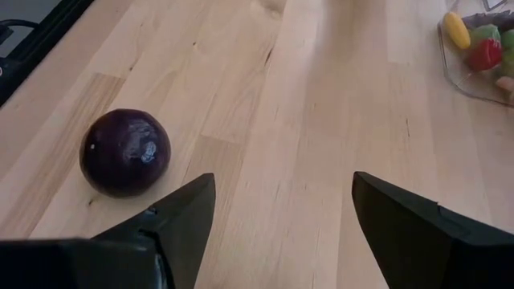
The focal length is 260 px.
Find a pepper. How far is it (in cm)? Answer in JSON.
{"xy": [484, 59], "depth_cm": 32.2}
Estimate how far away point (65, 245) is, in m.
0.037
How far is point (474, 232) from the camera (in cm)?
5.9
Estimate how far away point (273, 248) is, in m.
0.207
